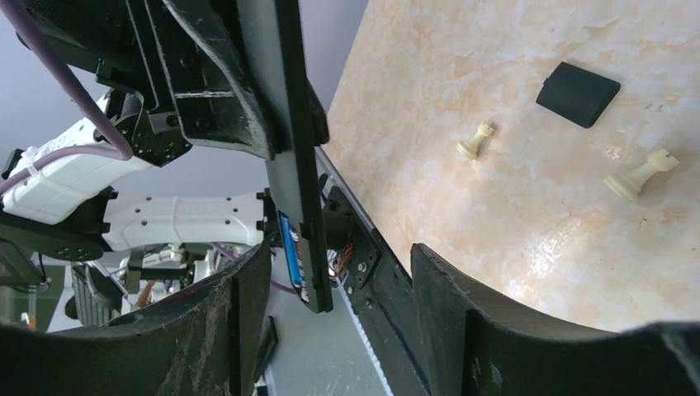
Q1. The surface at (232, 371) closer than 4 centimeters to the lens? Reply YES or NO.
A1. NO

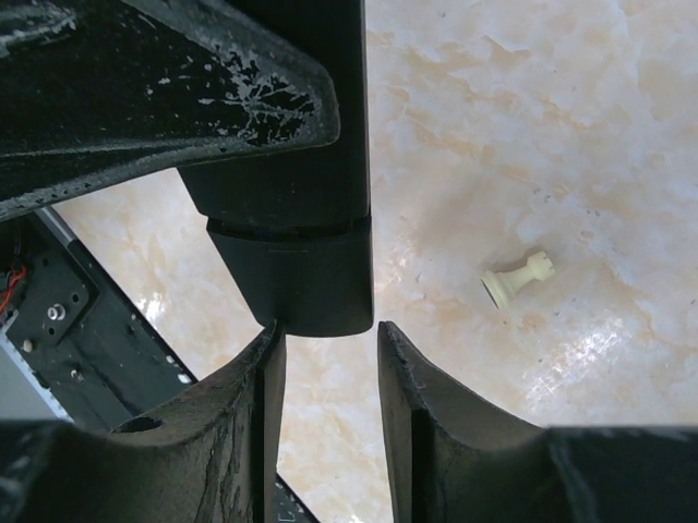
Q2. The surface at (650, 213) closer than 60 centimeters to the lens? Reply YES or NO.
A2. YES

